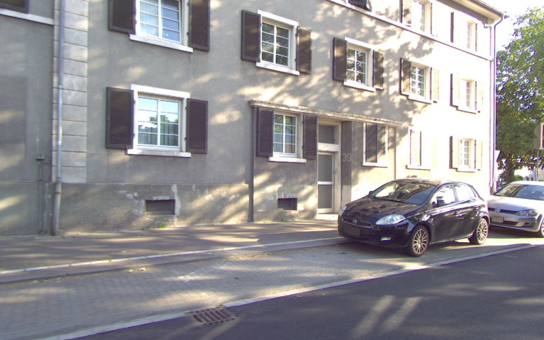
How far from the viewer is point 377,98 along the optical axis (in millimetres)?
14070

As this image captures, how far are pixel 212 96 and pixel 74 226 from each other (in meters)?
4.91

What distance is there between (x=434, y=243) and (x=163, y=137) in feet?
24.2

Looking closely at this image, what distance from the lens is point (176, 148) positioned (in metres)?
9.45

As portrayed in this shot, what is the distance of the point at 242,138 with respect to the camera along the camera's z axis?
10448 millimetres

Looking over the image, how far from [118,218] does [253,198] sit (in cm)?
393

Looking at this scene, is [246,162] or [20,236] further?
[246,162]

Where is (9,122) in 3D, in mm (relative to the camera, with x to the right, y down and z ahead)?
(-5808, -1017, 7276)

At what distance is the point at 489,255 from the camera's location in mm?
7152

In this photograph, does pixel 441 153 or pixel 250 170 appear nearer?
pixel 250 170

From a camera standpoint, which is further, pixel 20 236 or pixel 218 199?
pixel 218 199

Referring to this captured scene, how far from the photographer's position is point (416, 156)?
50.5ft

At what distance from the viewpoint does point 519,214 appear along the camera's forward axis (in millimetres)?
9921

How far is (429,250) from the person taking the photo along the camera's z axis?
24.3ft

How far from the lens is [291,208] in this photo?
11306mm

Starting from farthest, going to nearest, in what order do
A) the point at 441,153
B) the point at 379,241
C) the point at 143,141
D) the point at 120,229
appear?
the point at 441,153
the point at 143,141
the point at 120,229
the point at 379,241

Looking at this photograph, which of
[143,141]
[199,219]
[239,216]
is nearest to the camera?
[143,141]

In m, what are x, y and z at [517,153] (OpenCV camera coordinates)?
(26.27, -1.74, 38.98)

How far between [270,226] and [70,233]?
480 cm

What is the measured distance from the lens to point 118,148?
8443 millimetres

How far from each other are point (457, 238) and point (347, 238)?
293 cm

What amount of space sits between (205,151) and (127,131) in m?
2.22

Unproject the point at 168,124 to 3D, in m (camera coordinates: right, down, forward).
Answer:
(-2.96, -1.24, 9.71)
